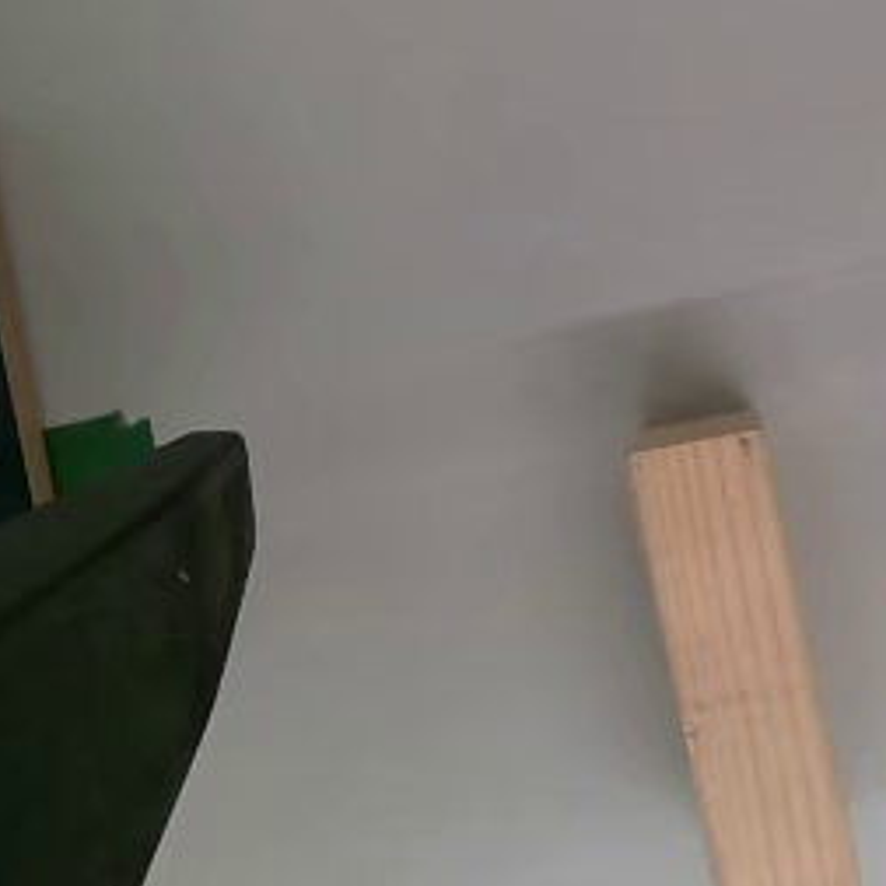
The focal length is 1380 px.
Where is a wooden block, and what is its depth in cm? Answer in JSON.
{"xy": [775, 821], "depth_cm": 35.0}
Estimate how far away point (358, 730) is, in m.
0.420
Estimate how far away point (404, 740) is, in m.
0.419
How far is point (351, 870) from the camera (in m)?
0.420
